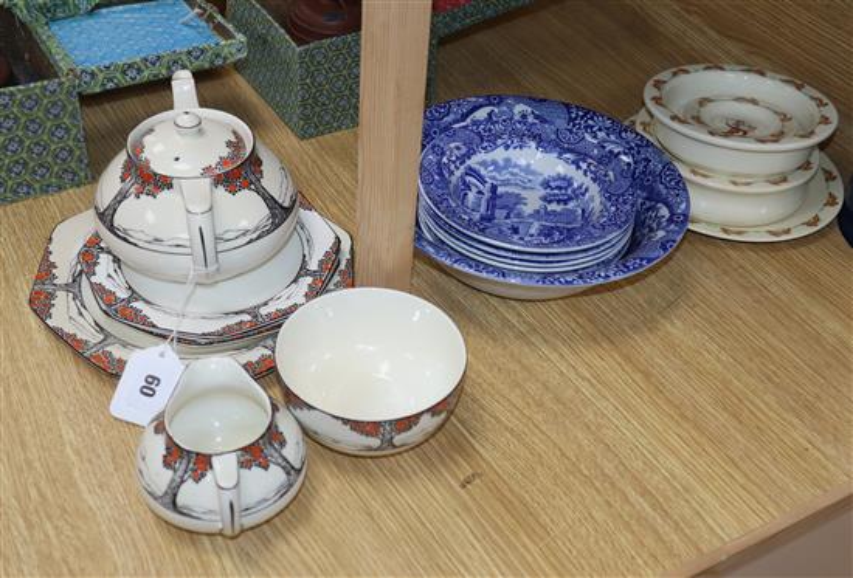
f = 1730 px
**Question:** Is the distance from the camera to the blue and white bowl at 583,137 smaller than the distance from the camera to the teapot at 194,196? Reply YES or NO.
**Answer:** NO

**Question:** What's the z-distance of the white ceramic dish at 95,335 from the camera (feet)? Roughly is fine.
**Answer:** 4 ft

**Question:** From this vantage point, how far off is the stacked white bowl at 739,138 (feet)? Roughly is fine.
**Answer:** 5 ft

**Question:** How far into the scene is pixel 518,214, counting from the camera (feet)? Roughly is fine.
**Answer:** 4 ft

